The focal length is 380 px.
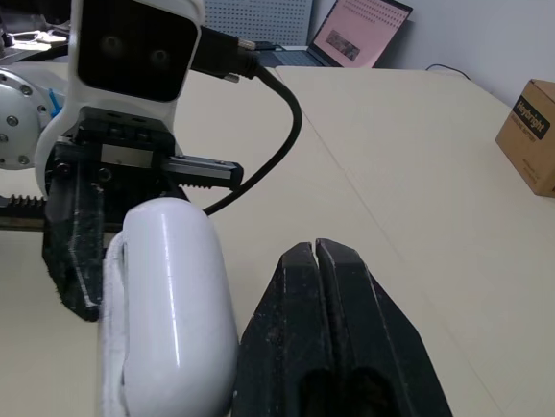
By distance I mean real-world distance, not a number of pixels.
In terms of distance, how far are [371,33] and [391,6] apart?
73 millimetres

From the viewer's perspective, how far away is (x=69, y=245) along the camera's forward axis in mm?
106

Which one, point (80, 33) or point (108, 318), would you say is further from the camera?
point (80, 33)

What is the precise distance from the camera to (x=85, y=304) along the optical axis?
89 millimetres

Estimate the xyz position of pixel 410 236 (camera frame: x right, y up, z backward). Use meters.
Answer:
(0.130, -0.028, -0.365)

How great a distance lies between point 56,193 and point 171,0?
80mm

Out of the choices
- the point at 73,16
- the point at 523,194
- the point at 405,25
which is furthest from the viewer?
the point at 405,25

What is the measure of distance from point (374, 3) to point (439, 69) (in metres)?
0.272

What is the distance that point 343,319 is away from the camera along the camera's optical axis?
64 millimetres

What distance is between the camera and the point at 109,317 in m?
0.072

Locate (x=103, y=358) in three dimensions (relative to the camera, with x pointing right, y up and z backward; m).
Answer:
(-0.031, -0.027, -0.067)

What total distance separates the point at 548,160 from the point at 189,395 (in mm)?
497

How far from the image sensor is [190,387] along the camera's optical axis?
61 millimetres

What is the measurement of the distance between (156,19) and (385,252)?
10.83 inches

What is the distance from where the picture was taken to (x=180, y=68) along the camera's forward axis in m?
0.156

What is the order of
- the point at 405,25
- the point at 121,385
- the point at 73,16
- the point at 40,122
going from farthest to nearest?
the point at 405,25, the point at 40,122, the point at 73,16, the point at 121,385

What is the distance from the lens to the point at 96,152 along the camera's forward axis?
0.148 m

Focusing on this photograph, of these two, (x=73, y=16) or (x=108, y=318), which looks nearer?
(x=108, y=318)

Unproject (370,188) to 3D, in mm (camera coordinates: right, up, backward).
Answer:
(103, 22, -417)

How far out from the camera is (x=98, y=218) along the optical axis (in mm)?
121

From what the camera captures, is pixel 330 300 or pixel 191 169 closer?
pixel 330 300

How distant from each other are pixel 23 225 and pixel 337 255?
0.443 feet

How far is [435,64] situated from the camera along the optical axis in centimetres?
84.5
